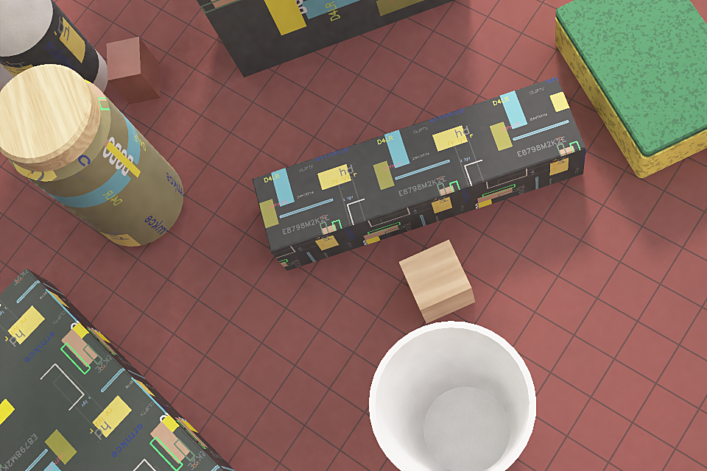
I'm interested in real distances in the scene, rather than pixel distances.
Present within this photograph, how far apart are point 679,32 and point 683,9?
15 millimetres

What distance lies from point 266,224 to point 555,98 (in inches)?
7.00

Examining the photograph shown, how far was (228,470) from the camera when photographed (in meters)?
0.521

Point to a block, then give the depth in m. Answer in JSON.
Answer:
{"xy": [133, 71], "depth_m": 0.598}

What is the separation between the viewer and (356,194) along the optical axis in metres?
0.536

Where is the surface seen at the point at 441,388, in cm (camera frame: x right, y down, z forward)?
(4.8, 8.4, 51.8)

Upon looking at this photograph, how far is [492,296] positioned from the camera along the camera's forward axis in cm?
54.2

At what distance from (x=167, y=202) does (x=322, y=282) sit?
10.6cm

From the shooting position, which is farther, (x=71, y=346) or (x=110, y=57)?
(x=110, y=57)

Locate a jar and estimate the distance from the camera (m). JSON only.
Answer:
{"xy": [88, 155], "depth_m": 0.486}

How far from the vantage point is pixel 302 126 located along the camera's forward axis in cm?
60.0

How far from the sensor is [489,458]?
51.0 cm

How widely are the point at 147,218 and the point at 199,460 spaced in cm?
14.6

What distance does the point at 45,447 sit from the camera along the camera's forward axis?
20.84 inches

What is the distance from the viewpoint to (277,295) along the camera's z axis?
22.32 inches

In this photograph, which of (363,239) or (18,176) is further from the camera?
(18,176)

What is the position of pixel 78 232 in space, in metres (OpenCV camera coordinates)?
(-0.176, -0.002, 0.606)

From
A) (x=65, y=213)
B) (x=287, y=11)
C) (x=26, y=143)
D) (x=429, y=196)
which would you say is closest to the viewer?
(x=26, y=143)

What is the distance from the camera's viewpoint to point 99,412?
53.0 cm
